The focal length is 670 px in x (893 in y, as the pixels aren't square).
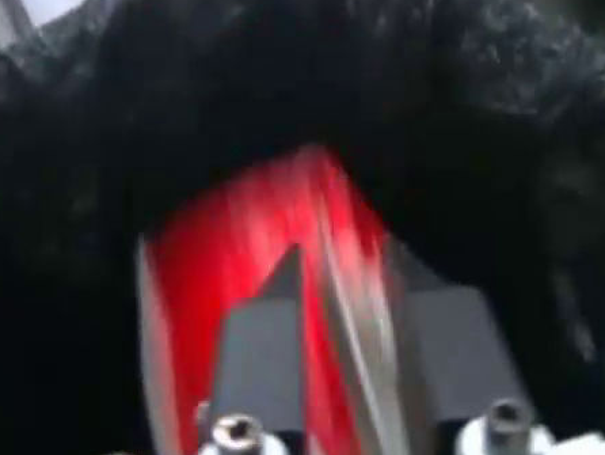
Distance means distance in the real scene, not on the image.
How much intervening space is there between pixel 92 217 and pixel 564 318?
133 mm

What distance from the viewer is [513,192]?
0.557 ft

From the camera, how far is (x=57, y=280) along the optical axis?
0.664 ft

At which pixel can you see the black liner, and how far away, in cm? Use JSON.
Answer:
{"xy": [403, 44], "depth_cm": 17.8}

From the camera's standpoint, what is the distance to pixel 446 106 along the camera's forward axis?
17.7 cm

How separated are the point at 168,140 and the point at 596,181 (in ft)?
0.381

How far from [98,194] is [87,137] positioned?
0.013 metres

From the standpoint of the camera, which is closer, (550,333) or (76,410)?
(550,333)

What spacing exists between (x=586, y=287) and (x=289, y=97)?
8.9cm

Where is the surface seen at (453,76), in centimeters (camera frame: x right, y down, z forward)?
(3.9, -3.0, 17.4)

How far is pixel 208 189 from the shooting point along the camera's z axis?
0.659 feet

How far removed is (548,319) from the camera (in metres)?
0.164

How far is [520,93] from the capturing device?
165 mm

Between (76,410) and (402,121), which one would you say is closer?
(402,121)

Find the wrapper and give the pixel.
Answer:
[257,249]

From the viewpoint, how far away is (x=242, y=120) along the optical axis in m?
0.196

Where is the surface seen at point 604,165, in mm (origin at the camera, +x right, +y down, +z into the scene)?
(69, -11, 152)

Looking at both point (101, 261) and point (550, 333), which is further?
point (101, 261)

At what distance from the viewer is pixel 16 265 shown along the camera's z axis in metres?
0.200
